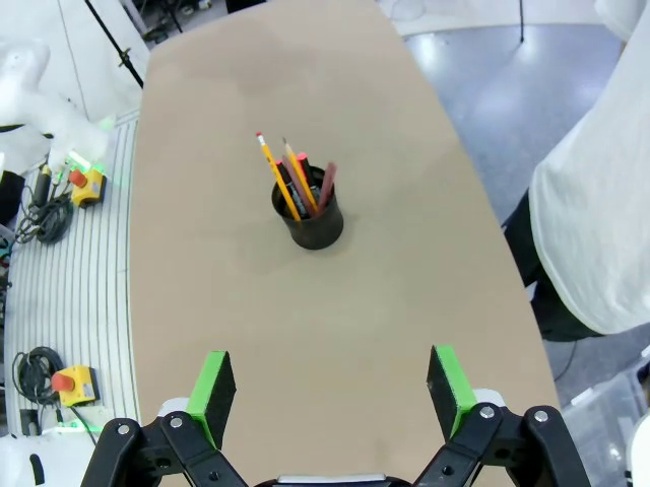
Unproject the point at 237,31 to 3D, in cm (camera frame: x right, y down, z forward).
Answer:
(-21.7, -54.2, 78.1)

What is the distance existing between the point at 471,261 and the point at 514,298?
0.08 meters

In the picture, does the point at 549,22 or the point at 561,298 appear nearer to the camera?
the point at 561,298

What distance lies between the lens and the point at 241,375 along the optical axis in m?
0.49

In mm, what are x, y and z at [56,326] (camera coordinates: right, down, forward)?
(-659, 182, 723)

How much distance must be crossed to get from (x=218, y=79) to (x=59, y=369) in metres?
0.75

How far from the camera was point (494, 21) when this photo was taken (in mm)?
1934

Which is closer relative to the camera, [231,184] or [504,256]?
[504,256]

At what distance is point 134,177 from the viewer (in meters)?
0.66

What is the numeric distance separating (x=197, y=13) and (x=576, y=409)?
11.463 feet

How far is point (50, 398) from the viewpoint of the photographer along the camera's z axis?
633 millimetres

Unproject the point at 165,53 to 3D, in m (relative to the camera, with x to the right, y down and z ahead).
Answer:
(-0.418, -0.519, 0.804)

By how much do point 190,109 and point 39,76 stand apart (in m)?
0.43

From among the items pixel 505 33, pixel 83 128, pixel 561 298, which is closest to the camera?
pixel 561 298

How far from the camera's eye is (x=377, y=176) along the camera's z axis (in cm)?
56.9

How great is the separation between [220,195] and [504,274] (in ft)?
1.53

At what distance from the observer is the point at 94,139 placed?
2.793 feet

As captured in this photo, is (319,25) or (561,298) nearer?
(561,298)

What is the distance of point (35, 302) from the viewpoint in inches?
29.86

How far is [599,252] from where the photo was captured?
17.32 inches

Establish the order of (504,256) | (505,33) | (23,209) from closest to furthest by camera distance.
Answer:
(504,256)
(23,209)
(505,33)

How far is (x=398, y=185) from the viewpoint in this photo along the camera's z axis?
1.827ft

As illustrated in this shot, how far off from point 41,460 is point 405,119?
944 mm
